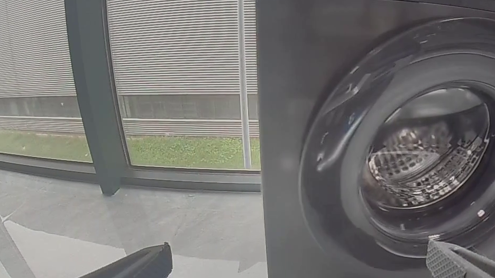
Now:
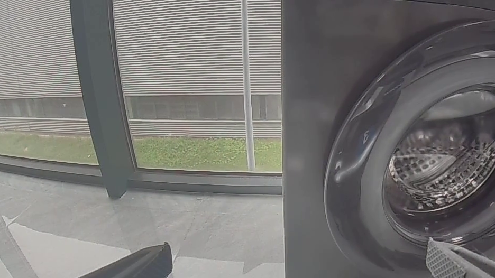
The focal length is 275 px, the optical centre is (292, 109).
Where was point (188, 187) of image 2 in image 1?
[180, 184]
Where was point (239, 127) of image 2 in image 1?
[235, 126]
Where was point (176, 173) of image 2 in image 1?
[170, 171]
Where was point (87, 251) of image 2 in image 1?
[81, 248]
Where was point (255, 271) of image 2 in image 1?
[251, 270]
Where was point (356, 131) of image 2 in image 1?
[331, 129]
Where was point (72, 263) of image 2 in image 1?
[66, 258]
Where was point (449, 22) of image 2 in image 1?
[423, 21]
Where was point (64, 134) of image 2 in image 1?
[62, 133]
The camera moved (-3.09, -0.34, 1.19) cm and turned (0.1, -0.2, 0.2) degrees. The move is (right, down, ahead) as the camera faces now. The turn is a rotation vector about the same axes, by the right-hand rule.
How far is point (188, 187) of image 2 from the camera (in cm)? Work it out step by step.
Match in image 1: (180, 184)
Lens distortion: too large to triangulate
Estimated depth ≈ 110.0 cm
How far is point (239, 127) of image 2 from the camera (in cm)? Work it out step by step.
Match in image 1: (235, 126)
Lens distortion: small
With the camera's turn undone = (235, 126) rotated by (-0.1, 0.2, -0.2) degrees = (236, 127)
Disparity in x = 236 - 239 = -3 px, too small to triangulate
Estimated depth ≈ 109.0 cm
